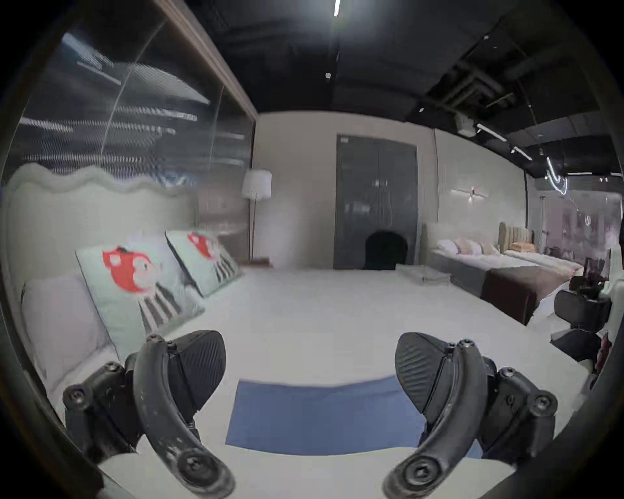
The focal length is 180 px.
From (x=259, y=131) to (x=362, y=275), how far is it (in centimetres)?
290.0

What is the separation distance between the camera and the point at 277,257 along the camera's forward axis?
2948 mm

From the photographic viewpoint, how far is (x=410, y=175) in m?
2.721

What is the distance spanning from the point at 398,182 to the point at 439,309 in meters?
2.625

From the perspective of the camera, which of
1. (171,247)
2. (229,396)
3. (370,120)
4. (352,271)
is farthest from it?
(370,120)

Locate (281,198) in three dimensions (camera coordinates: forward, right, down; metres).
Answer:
(2.816, -0.493, -0.808)

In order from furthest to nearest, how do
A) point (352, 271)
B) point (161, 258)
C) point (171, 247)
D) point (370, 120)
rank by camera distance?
1. point (370, 120)
2. point (352, 271)
3. point (171, 247)
4. point (161, 258)

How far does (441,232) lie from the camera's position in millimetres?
2618

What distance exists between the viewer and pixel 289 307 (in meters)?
0.764

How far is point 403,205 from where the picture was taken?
9.235 feet

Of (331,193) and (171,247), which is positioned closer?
(171,247)

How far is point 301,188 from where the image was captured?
2.794 meters

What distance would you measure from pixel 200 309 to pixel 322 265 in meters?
2.418

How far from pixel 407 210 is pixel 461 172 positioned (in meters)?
1.549

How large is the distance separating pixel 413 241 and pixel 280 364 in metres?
3.132

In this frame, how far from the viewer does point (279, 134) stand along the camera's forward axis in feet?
8.742

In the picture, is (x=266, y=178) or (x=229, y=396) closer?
(x=229, y=396)

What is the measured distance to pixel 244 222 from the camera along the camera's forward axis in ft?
8.625

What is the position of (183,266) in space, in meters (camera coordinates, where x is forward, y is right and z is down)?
(0.799, -0.661, 0.089)

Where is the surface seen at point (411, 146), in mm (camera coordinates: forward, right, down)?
(2627, 1742, -1813)

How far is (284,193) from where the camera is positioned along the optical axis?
280.6cm

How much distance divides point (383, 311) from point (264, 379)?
550 mm

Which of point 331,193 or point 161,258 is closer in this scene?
point 161,258
